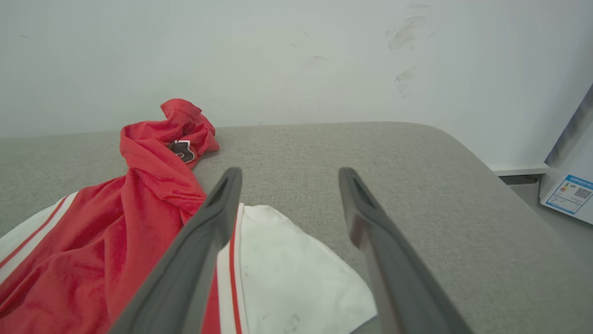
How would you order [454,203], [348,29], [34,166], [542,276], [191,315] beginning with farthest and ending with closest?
1. [348,29]
2. [34,166]
3. [454,203]
4. [542,276]
5. [191,315]

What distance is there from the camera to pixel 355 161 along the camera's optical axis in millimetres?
337

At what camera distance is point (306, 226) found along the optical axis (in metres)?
0.249

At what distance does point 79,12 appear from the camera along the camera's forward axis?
0.470m

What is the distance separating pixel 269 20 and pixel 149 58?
11.25 inches

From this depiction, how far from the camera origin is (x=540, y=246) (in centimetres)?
24.1

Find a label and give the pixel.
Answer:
[571, 193]

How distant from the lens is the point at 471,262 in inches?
8.79

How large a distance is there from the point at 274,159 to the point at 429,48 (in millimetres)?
475

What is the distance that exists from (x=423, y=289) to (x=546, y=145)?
1.006m

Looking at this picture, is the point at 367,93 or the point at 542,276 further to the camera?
the point at 367,93

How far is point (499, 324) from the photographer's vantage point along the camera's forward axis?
0.183 metres

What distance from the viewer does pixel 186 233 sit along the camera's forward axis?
0.075 meters

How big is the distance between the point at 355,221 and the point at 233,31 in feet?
1.801

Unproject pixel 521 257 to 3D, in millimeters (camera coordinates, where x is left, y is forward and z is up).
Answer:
(-212, 229, -85)

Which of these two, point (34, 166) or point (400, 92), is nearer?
point (34, 166)

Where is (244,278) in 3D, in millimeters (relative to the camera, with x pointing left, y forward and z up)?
(41, 197, -90)

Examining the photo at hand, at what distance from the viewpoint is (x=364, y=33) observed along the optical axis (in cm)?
52.9
